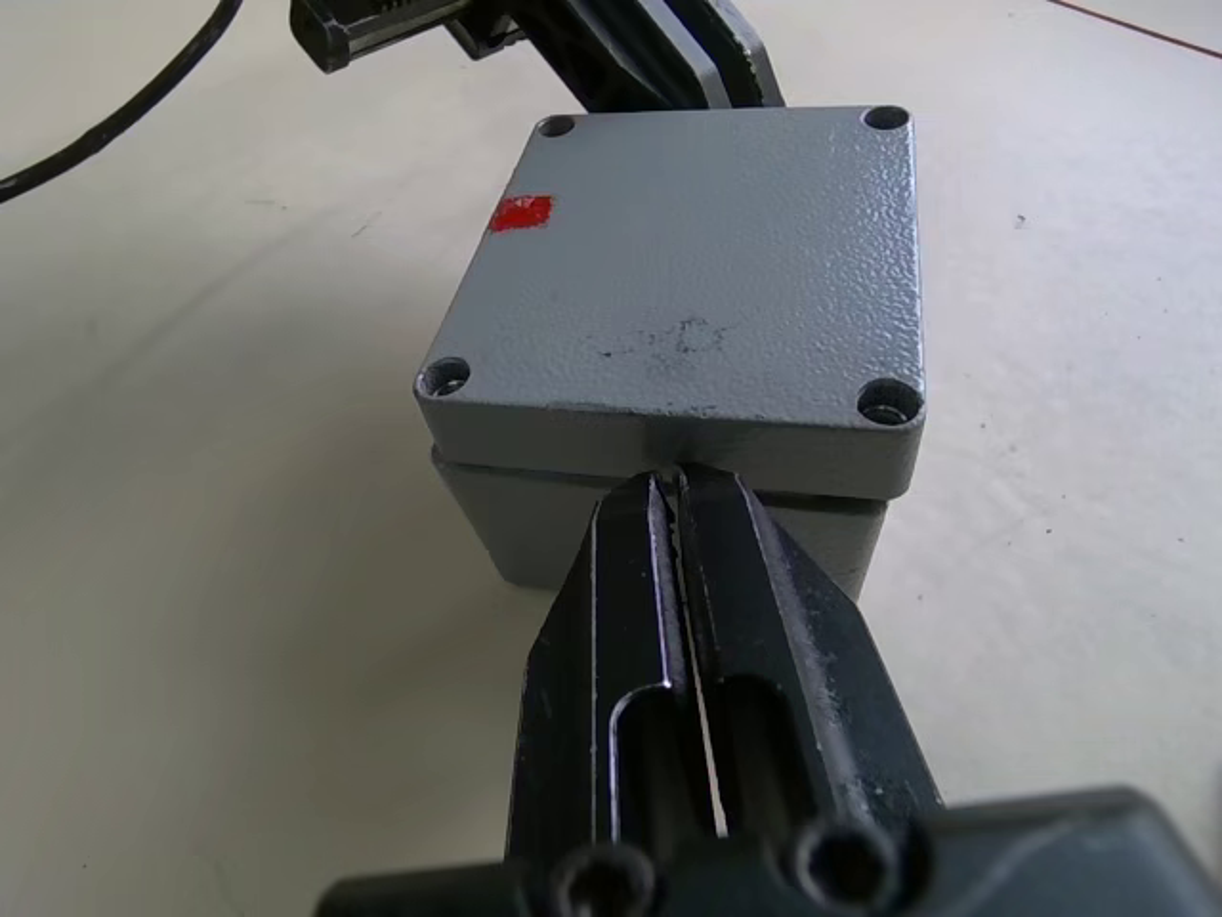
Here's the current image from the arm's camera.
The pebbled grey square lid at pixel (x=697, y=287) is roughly 68 mm across.
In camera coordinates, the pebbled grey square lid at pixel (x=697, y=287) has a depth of 110 mm.
